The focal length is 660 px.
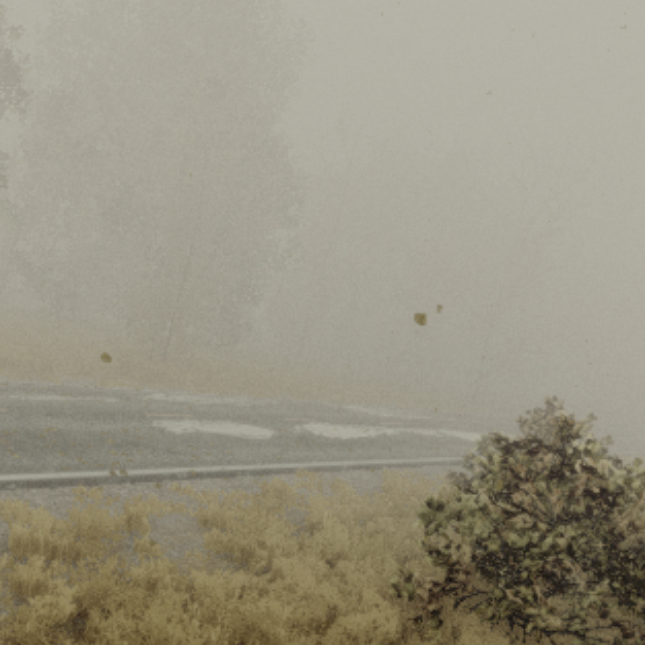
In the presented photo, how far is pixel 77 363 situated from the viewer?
74.6ft

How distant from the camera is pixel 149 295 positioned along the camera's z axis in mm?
27328

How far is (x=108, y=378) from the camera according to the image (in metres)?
21.3

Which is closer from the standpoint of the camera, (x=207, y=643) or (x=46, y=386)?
(x=207, y=643)

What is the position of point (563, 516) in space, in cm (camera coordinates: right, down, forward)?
(290, 238, 795)

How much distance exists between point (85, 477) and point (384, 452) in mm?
9823

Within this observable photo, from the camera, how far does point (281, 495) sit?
1166 centimetres

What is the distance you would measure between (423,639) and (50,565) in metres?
4.48

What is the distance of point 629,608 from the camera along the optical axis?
23.2 ft

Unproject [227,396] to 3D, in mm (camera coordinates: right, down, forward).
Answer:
(-3260, 2607, 22060)

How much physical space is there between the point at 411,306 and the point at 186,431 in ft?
96.2

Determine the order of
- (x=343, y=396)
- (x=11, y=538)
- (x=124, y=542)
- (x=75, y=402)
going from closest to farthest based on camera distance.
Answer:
(x=11, y=538), (x=124, y=542), (x=75, y=402), (x=343, y=396)

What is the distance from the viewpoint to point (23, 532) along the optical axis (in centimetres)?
725

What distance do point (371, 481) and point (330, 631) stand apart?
8.82 meters

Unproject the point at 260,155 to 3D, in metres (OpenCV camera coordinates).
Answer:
(-3.16, -7.75, 33.82)

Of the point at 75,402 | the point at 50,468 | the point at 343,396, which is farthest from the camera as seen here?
the point at 343,396

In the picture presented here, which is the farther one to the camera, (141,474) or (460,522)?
(141,474)

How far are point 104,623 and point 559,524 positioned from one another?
519 cm

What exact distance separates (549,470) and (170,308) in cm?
2142

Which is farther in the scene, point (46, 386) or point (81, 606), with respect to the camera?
point (46, 386)
